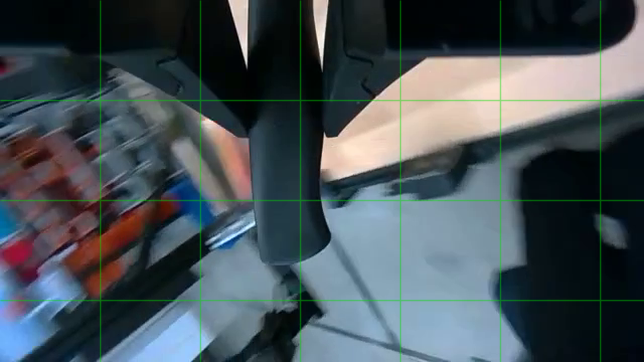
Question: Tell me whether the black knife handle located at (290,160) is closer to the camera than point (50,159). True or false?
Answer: true

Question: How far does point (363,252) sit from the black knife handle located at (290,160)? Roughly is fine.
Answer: 2.0 m

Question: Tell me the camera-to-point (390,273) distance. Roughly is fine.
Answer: 2.0 m

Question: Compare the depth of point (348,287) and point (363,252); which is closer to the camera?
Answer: point (363,252)

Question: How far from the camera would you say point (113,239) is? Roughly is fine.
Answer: 2.1 m

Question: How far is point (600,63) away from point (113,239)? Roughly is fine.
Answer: 2.5 m

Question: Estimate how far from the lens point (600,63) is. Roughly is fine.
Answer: 0.2 m

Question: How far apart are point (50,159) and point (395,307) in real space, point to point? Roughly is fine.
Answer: 2.3 m

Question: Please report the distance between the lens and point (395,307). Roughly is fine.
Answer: 2.1 m

